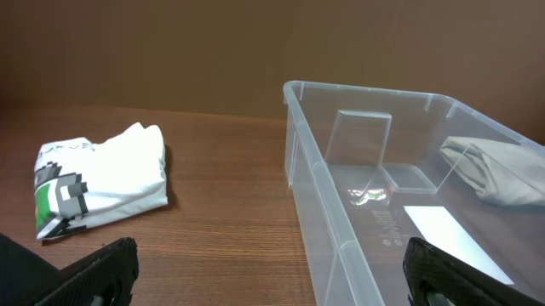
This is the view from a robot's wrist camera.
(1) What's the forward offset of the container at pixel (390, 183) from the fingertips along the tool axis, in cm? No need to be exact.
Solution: 30 centimetres
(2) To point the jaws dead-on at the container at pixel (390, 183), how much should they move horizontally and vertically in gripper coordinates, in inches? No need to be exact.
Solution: 7 inches to the right and 6 inches down
